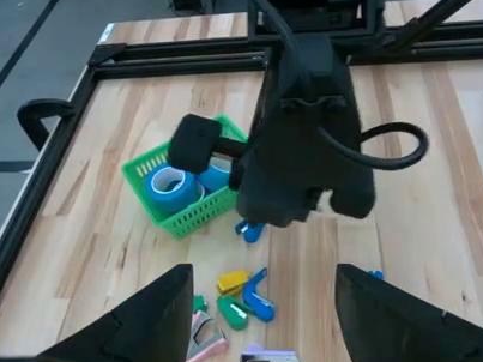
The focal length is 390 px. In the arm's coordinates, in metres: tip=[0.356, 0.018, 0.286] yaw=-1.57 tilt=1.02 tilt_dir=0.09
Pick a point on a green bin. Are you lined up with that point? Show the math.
Green bin: pixel (187, 183)
Spot straight below the gripper: below the picture
Offset right in the picture ~ -0.098 m
Offset up in the picture ~ 0.260 m
Picture right, in the arm's axes = (cos(yaw), sin(yaw)) = (cos(-1.57), sin(-1.57)) = (0.001, -1.000)
Picture up, in the arm's axes = (-sin(yaw), cos(yaw)) = (1.000, 0.001)
Move = offset right * picture right + offset up * picture up = -0.098 * (0.001, -1.000) + 0.260 * (1.000, 0.001) = (0.260, 0.098) m
New position = tip + move = (0.356, 0.018) + (0.260, 0.098) = (0.616, 0.116) m
Distance to move = sqrt(0.260**2 + 0.098**2) = 0.278 m
Lined up (within 0.02 m)? 0.278 >= 0.02, so no
